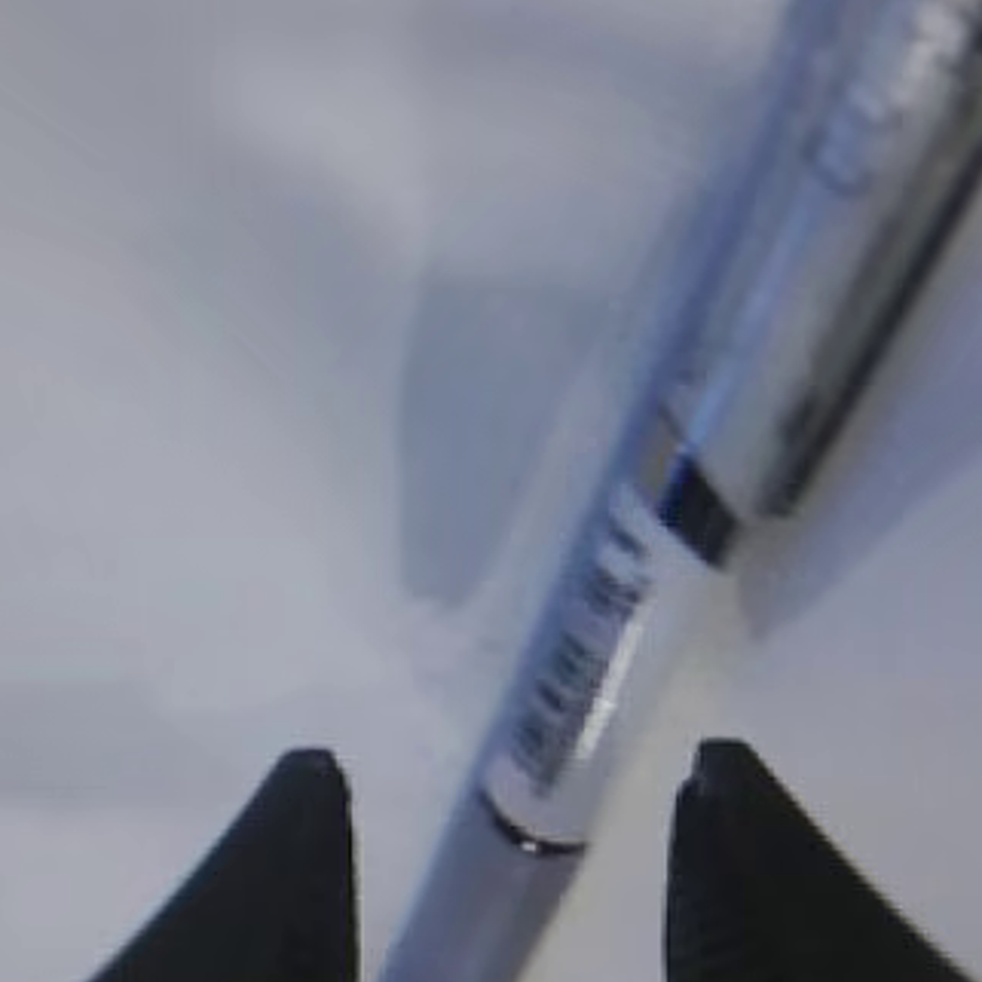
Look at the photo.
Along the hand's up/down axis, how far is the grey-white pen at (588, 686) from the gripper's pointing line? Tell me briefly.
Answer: 0.003 m up relative to the gripper axis.
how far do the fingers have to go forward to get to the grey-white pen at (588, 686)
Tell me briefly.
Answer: The grey-white pen at (588, 686): 0.011 m.
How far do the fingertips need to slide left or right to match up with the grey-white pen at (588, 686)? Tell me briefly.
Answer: 0.008 m right or so.
